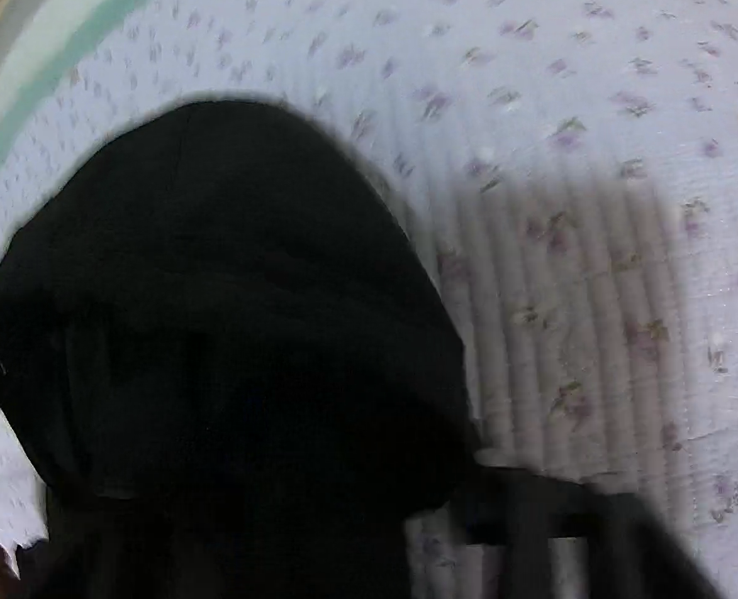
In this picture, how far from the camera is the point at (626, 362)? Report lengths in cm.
10.8 cm
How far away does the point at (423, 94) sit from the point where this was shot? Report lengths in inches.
6.2 in
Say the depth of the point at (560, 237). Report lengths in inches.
4.9 in
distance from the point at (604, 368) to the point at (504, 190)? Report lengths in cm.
7.5 cm
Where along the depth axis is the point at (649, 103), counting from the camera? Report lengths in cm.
11.7 cm
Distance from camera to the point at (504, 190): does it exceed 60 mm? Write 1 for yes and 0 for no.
1
